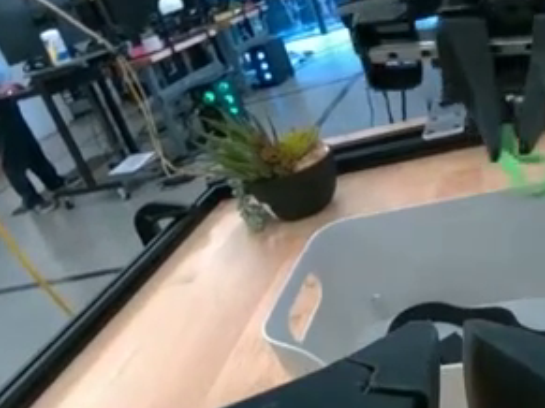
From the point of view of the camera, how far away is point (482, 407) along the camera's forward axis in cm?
8.5

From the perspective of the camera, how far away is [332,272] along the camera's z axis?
39.3 cm

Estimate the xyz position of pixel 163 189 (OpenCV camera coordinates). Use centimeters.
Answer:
(-70.5, -8.8, 431.4)

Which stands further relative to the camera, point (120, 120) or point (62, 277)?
point (120, 120)

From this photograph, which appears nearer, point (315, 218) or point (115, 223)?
point (315, 218)

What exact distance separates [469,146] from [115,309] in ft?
1.384

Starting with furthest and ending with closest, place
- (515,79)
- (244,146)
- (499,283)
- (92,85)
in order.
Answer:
1. (92,85)
2. (244,146)
3. (499,283)
4. (515,79)

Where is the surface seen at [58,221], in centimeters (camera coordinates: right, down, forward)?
(-144.4, 13.3, 454.4)

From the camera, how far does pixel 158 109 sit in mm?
4753

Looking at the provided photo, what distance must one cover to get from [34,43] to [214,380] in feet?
14.195

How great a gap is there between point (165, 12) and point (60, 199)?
157.2 cm

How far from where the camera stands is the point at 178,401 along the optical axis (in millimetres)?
432

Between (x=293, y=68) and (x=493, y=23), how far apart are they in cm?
459.5

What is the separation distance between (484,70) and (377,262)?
0.149 meters

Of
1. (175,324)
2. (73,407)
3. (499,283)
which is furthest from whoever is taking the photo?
(175,324)

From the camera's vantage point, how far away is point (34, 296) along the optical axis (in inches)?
133.44

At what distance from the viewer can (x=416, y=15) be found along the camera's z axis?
0.341 m

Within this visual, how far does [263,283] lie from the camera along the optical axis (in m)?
0.554

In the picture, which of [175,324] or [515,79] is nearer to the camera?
[515,79]

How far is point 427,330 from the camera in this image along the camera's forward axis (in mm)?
98

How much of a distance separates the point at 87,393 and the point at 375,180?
37.2 cm

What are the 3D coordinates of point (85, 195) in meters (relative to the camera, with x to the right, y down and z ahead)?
(-1.379, -0.054, 4.939)

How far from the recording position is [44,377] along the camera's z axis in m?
0.531
